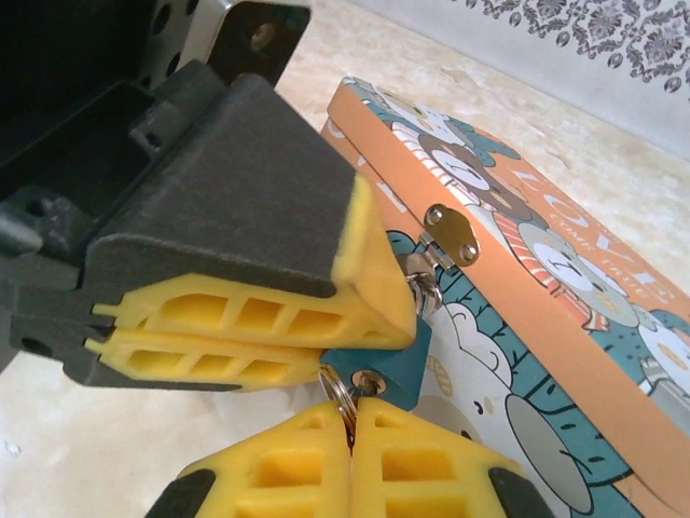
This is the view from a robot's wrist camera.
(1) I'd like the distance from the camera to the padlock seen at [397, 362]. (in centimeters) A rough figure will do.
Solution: Looks like 10 cm.
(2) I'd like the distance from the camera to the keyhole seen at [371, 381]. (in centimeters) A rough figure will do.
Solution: Looks like 10 cm.
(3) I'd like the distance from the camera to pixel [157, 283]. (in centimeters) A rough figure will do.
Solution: Looks like 6 cm.
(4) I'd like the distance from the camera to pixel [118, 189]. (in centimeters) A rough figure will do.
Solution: Looks like 7 cm.
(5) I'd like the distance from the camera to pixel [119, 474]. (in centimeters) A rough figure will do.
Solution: Looks like 17 cm.
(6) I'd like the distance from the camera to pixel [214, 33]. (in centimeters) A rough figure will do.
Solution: Looks like 11 cm.
